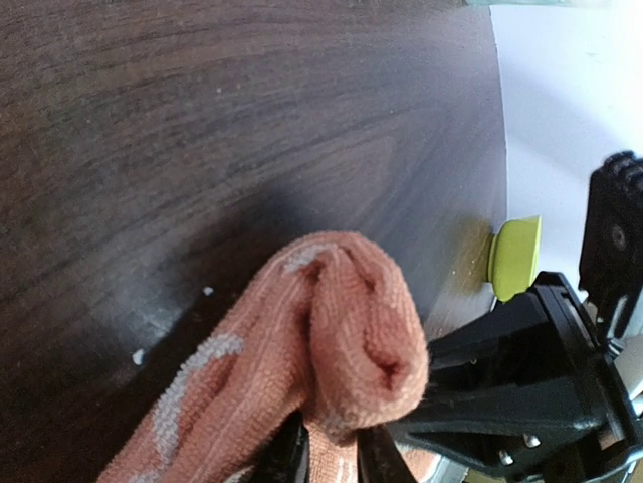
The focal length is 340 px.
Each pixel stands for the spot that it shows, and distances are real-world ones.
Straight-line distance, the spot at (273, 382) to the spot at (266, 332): 1 cm.
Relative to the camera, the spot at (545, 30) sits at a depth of 32 cm.
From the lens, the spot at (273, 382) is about 6 cm away.
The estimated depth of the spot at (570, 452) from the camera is 10 cm.
